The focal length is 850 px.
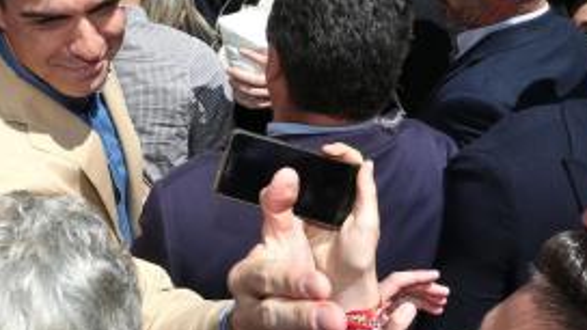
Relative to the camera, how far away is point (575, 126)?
2104 millimetres

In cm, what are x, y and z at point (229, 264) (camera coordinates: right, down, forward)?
(-13, 20, 172)

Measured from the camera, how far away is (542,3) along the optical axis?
2927mm

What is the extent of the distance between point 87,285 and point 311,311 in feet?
0.95

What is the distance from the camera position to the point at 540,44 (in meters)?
2.81

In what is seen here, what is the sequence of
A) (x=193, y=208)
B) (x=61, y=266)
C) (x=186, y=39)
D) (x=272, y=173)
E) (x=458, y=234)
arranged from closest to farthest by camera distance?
1. (x=61, y=266)
2. (x=272, y=173)
3. (x=193, y=208)
4. (x=458, y=234)
5. (x=186, y=39)

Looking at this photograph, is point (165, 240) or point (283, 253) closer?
point (283, 253)

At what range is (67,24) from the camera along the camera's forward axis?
68.2 inches

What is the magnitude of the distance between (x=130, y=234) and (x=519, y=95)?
51.0 inches

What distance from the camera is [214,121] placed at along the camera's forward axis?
2.50 m

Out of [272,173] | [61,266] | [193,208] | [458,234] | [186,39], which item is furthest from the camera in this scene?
[186,39]

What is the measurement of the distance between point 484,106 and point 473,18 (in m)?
0.46

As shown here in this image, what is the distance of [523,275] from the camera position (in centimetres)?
202

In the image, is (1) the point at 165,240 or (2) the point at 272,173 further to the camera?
(1) the point at 165,240

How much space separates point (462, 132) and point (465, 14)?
527mm

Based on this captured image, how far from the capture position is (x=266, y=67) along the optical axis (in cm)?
204

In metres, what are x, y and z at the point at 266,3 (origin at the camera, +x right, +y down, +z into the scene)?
(-0.08, -0.47, 2.47)

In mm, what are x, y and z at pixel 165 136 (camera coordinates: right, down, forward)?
(-366, -80, 2401)

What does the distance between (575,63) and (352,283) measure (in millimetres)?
1766

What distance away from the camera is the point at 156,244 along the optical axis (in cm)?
173

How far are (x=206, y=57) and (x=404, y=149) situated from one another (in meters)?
0.79

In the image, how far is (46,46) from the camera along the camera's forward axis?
5.65 feet

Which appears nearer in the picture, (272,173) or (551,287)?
(551,287)
